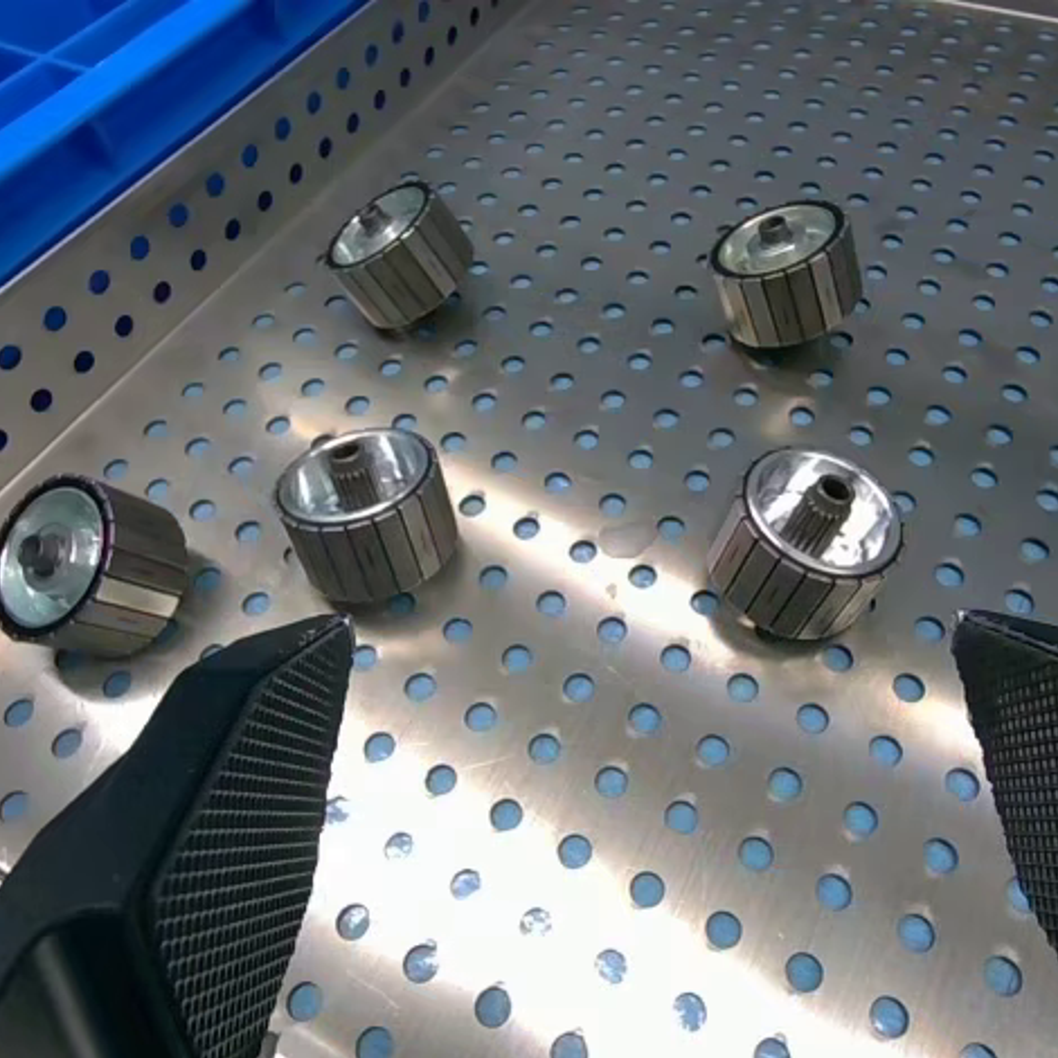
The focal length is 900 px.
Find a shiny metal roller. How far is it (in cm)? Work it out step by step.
Pixel: (784, 264)
Endpoints: (721, 294), (857, 255)
Apparent size = √((857 - 721)² + (294 - 255)²) = 141 px
Physical size ≈ 3.7 cm
Depth = focal length × physical size / apparent size = 900 × 3.7 / 141 = 23.6 cm
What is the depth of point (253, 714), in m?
0.074
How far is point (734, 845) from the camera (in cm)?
18.2
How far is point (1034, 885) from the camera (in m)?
0.087
